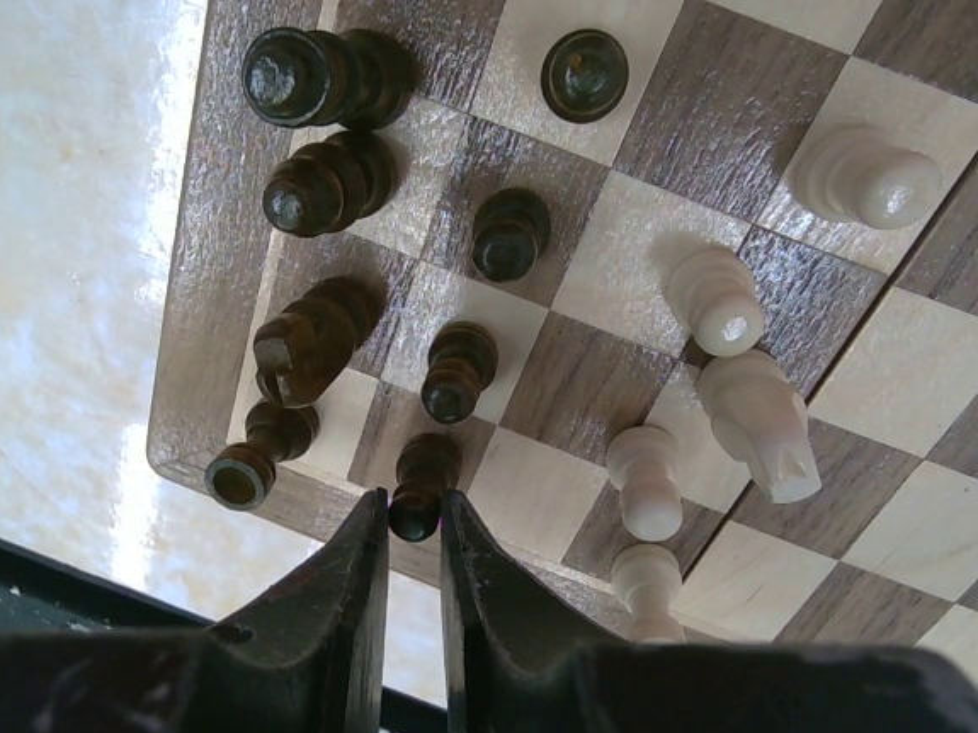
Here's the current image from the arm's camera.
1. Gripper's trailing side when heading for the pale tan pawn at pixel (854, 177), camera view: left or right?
Left.
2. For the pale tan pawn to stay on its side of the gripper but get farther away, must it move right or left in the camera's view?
Right.
